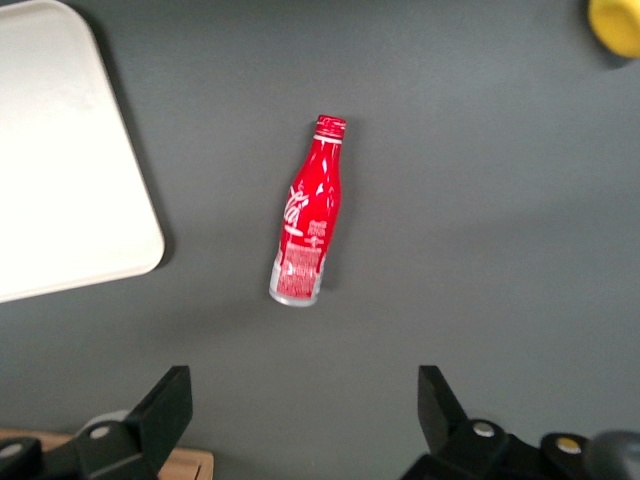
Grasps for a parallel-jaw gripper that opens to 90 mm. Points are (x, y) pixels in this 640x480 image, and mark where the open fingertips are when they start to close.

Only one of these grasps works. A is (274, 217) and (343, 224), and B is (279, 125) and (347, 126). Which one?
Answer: A

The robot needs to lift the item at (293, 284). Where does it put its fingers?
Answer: [[275, 202], [346, 218]]

